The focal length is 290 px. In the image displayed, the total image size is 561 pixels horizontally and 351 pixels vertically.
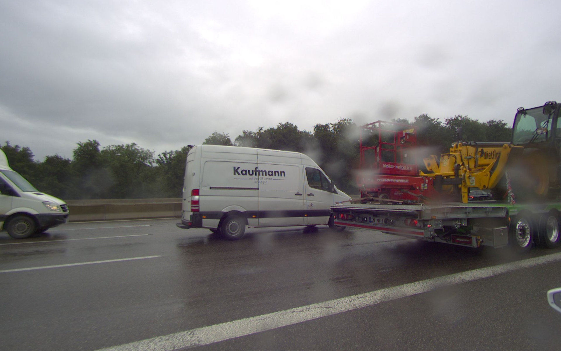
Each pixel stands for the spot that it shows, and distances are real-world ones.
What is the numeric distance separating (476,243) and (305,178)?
476cm

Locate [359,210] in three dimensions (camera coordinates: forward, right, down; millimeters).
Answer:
(5862, 1562, 639)

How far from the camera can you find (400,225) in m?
5.03

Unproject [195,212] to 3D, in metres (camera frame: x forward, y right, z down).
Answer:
(7.58, -2.31, 0.87)

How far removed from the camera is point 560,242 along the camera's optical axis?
23.5 ft

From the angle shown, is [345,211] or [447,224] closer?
[447,224]

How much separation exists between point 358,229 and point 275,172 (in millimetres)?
3635

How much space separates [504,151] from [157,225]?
16483 millimetres

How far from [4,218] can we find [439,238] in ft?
39.2

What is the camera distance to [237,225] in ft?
26.4

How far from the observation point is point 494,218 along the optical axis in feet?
19.5

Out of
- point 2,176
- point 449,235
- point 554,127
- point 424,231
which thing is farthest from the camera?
point 2,176

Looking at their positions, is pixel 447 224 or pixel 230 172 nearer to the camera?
pixel 447 224

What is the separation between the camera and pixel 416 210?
15.6 feet

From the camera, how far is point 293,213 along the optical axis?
888cm

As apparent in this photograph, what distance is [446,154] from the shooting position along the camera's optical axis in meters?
7.02

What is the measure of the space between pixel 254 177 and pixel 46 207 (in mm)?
7058

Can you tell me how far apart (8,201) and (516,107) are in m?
15.1

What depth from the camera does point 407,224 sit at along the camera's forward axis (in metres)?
4.82

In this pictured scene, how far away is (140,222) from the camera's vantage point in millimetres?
16518

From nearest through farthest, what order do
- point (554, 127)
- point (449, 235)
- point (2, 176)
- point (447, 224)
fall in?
point (447, 224) < point (449, 235) < point (554, 127) < point (2, 176)

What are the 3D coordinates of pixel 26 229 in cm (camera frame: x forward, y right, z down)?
(1022, -911, 176)

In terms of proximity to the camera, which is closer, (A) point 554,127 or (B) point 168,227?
(B) point 168,227
